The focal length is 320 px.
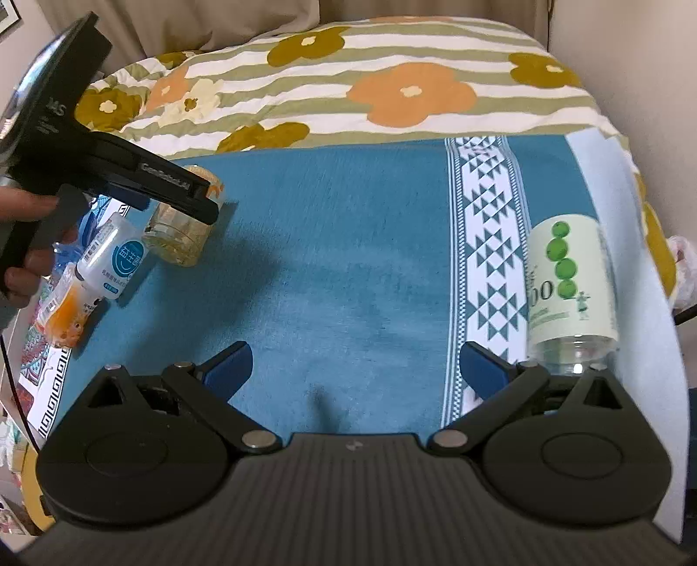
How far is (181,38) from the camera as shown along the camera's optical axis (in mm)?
1087

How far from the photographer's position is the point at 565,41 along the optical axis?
2.435 feet

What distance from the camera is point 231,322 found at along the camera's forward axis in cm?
24.9

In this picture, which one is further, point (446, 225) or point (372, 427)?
point (446, 225)

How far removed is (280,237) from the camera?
0.281m

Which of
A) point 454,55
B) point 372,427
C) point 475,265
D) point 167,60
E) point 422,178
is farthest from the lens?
point 167,60

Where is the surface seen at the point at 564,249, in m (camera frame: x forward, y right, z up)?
(0.168, 0.129, 0.013)

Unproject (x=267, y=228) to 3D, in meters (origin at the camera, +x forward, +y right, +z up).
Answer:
(0.289, -0.078, 0.039)

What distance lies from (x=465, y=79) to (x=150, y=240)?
0.742 metres

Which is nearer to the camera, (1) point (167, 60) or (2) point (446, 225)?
(2) point (446, 225)

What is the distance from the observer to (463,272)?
236mm

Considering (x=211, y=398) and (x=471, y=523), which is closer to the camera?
(x=471, y=523)

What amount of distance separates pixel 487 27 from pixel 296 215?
3.515 ft

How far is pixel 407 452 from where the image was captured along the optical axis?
0.053 meters

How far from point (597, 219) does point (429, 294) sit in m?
0.177

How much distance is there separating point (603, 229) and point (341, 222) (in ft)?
0.772

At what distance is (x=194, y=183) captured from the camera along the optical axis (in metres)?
0.182

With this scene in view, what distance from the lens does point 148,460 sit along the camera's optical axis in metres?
0.043

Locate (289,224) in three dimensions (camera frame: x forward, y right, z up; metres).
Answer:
(0.286, -0.057, 0.041)

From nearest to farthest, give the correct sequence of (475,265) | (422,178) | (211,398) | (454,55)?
1. (211,398)
2. (475,265)
3. (422,178)
4. (454,55)

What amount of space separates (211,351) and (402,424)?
157mm

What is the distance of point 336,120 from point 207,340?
1.827 feet

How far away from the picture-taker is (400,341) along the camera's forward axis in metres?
0.220
